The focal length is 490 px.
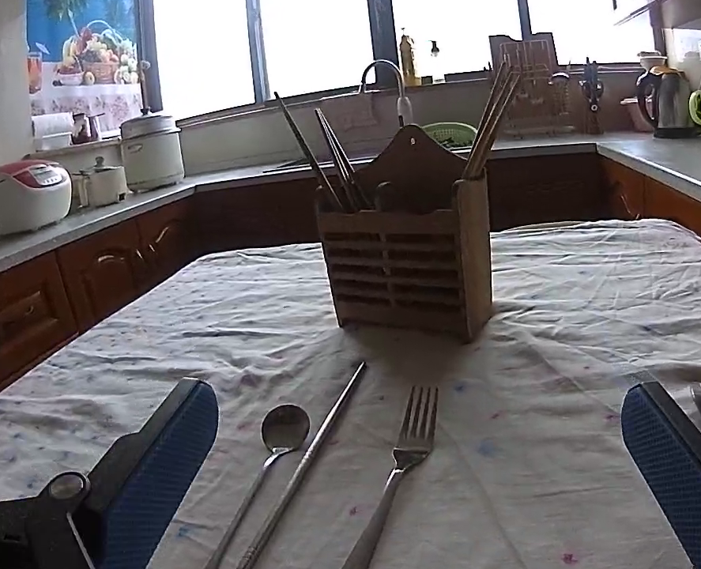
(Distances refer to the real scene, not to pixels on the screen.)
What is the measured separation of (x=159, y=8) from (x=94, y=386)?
2674mm

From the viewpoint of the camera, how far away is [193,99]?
97.18 inches

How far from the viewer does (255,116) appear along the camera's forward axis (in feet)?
7.290

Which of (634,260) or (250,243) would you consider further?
(250,243)

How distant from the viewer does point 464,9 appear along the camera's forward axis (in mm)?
1962

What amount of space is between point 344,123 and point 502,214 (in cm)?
92.1

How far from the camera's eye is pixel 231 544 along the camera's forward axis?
0.764 ft

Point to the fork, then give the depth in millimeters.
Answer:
[386, 497], 254 millimeters

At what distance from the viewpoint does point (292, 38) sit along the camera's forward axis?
7.331 feet

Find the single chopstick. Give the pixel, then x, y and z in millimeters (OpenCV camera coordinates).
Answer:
(275, 514), at (-45, 128, 249)

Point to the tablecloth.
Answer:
(604, 331)

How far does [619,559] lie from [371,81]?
2.321 metres

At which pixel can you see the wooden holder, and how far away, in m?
(407, 271), 0.429 m

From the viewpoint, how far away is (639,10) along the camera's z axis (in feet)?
4.323

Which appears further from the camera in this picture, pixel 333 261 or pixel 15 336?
pixel 15 336

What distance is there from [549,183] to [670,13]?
0.908 m

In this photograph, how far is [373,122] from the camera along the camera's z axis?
2040mm

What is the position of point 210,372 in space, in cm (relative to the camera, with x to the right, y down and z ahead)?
(-12.5, 7.9, 41.7)

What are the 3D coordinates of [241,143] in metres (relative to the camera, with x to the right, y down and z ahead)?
(-0.548, -0.678, 2.284)

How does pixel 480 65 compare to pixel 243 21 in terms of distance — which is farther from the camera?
pixel 243 21

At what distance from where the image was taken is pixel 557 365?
1.134 feet
